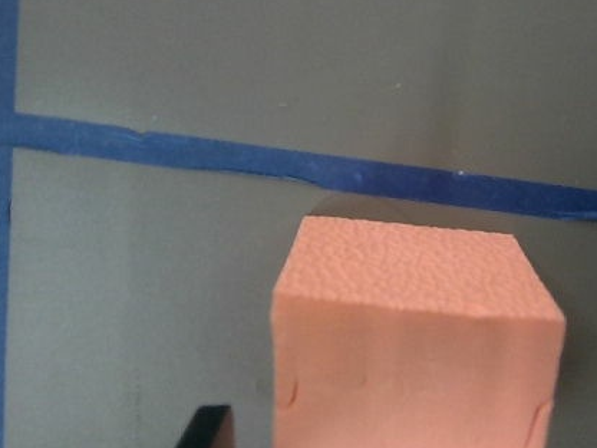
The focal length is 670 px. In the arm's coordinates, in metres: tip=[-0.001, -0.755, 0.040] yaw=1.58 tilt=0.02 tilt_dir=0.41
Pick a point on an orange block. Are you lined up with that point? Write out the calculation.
Orange block: pixel (415, 361)
Going straight down, the gripper lands at: (432, 417)
Offset right in the image ≈ -0.005 m
Offset up in the image ≈ 0.025 m
Image right, in the arm's axes = (cos(yaw), sin(yaw)) = (cos(1.58), sin(1.58)) = (-0.009, 1.000)
Image up, in the arm's axes = (-sin(yaw), cos(yaw)) = (-1.000, -0.009)
Move = offset right * image right + offset up * image up = -0.005 * (-0.009, 1.000) + 0.025 * (-1.000, -0.009) = (-0.025, -0.005) m
Target = tip + move = (-0.001, -0.755) + (-0.025, -0.005) = (-0.026, -0.760) m
Distance to move = sqrt((-0.025)^2 + (-0.005)^2) = 0.025 m
Lined up (within 0.02 m)? 0.025 >= 0.02, so no
